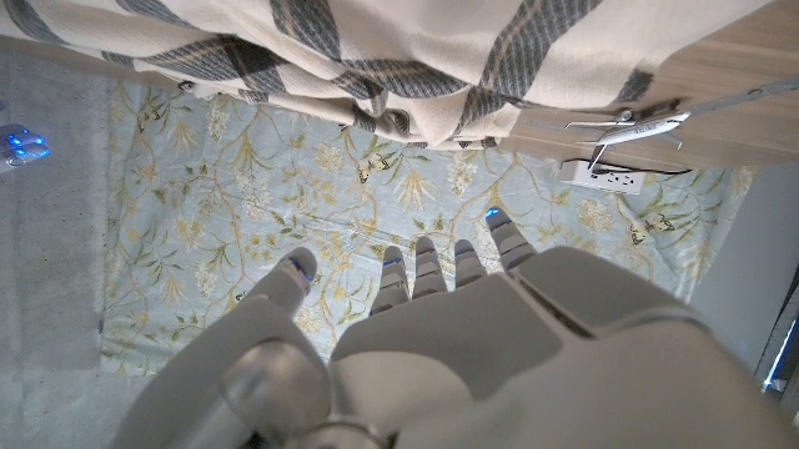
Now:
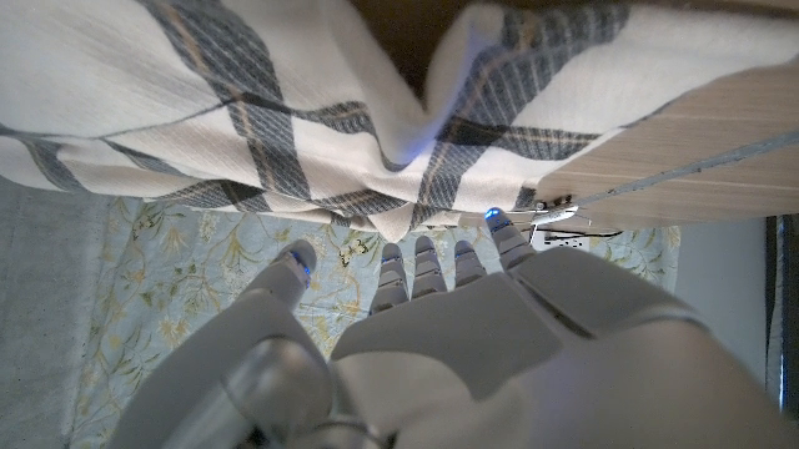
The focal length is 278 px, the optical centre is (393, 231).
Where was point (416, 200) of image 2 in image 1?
[478, 80]
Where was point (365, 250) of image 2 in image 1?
[385, 166]
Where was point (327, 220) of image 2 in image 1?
[350, 119]
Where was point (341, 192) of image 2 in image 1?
[380, 56]
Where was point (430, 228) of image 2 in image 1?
[462, 146]
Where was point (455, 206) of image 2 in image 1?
[529, 94]
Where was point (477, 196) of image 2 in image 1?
[565, 80]
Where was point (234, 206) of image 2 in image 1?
[241, 80]
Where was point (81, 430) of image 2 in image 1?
[112, 311]
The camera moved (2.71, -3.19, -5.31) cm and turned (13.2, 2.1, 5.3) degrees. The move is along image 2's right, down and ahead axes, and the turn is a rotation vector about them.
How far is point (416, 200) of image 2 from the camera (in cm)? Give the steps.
Match in image 1: (478, 80)
Lens distortion: small, but non-square pixels can throw off triangulation
Depth ≈ 30.1 cm
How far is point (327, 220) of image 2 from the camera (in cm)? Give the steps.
Match in image 1: (350, 119)
Lens distortion: small, but non-square pixels can throw off triangulation
Depth ≈ 53.4 cm
